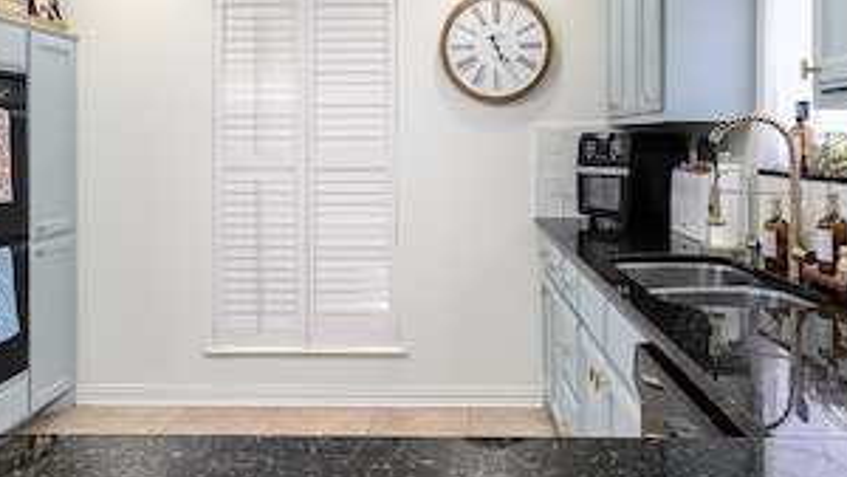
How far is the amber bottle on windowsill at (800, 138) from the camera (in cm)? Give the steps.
Opposite edges: (799, 100), (803, 174)
Physical size ≈ 22.9 cm
Size in the image = √((803 − 799)² + (174 − 100)²) = 74 px
Focal length ≈ 780 px
Depth = focal length × physical size ÷ size in the image = 780 × 22.9 ÷ 74 = 241.4 cm
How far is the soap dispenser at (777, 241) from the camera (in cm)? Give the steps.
Opposite edges: (776, 197), (776, 274)
Physical size ≈ 23.1 cm
Size in the image = 274 − 197 = 77 px
Depth = focal length × physical size ÷ size in the image = 780 × 23.1 ÷ 77 = 234.0 cm
